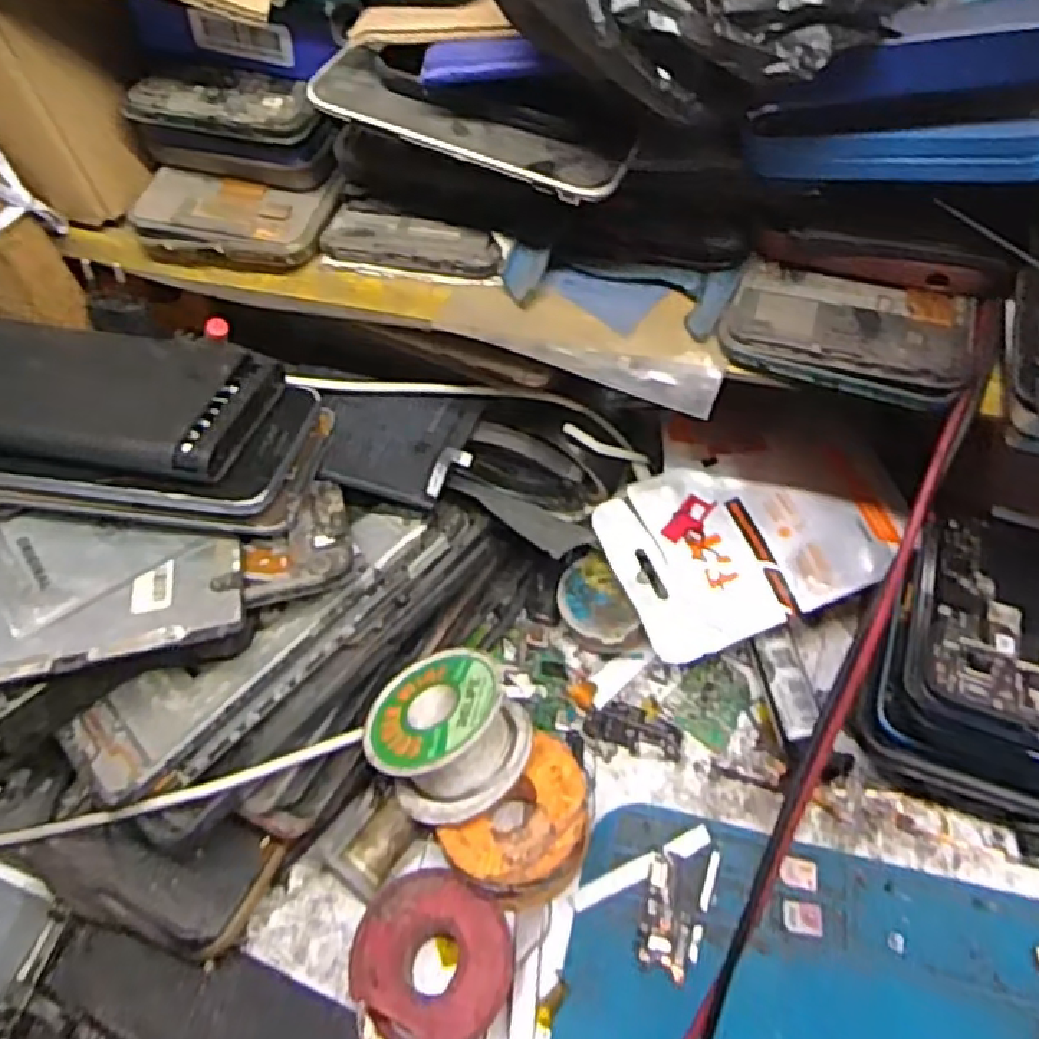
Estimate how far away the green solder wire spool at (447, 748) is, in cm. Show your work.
Edge pixels: (371, 767), (504, 667)
Real size ≈ 6.1 cm
Size in the image = √((504 − 371)² + (767 − 667)²) = 166 px
Focal length ≈ 850 px
Depth = focal length × real size / size in the image = 850 × 6.1 / 166 = 31.2 cm
